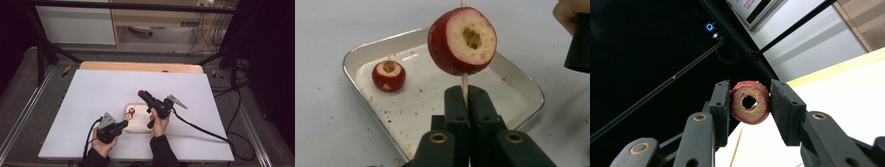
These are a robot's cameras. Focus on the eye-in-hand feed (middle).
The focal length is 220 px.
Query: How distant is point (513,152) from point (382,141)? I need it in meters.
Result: 0.124 m
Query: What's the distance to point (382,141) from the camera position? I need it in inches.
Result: 6.4 in
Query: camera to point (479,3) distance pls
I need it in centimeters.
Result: 37.2 cm
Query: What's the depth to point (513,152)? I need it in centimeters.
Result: 6.0 cm
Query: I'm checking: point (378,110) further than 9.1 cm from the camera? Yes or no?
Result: Yes
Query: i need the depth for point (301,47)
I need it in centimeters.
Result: 21.9 cm
